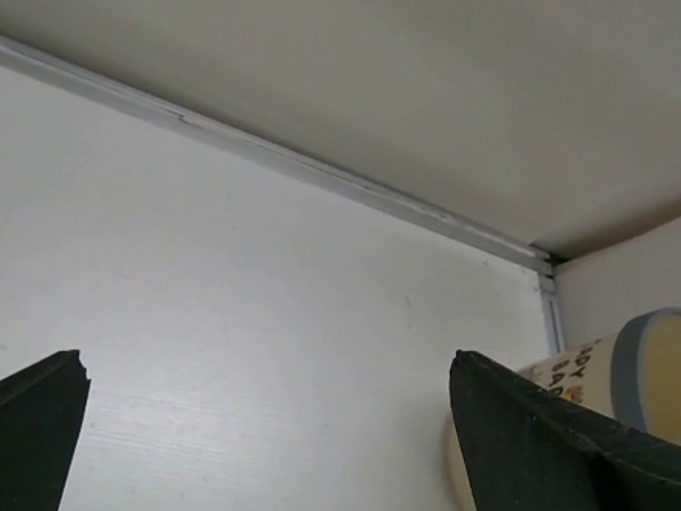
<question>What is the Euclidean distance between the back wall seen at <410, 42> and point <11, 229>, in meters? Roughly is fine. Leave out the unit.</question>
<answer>0.42</answer>
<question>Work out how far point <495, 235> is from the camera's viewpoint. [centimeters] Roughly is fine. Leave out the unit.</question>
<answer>94</answer>
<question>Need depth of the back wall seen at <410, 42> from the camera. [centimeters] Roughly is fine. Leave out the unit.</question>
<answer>63</answer>
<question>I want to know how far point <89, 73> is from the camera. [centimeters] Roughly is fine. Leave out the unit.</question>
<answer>63</answer>
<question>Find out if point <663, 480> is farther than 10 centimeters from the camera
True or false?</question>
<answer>False</answer>
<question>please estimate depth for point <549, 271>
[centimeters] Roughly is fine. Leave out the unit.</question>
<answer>99</answer>
